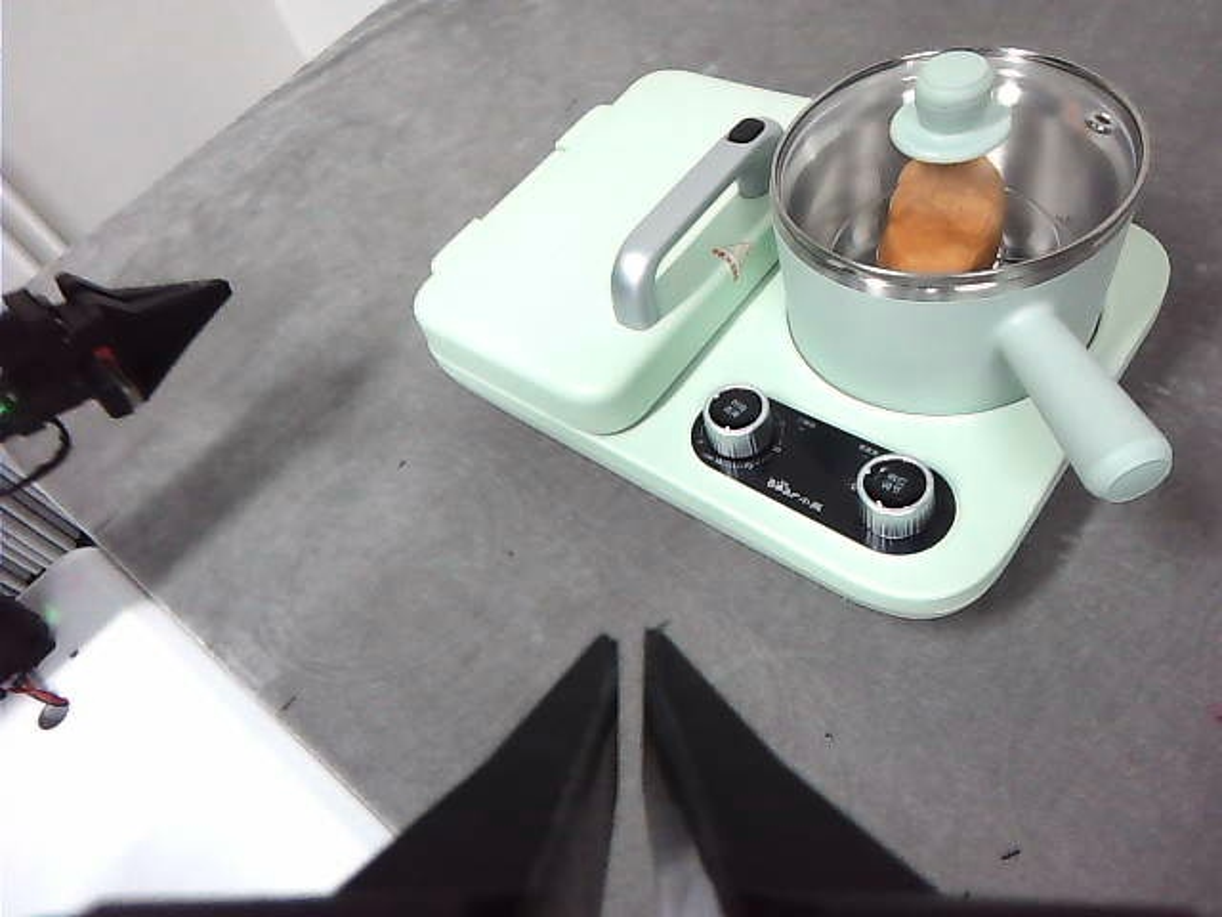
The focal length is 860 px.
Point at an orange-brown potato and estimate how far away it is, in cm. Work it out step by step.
Position in the image: (948, 209)
Edges: (888, 215), (1003, 215)
Size in the image = 1003 - 888 = 115 px
Physical size ≈ 4.8 cm
Depth = focal length · physical size / size in the image = 860 · 4.8 / 115 = 35.9 cm
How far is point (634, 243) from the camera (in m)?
0.429
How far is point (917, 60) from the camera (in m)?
0.408
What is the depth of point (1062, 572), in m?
0.412
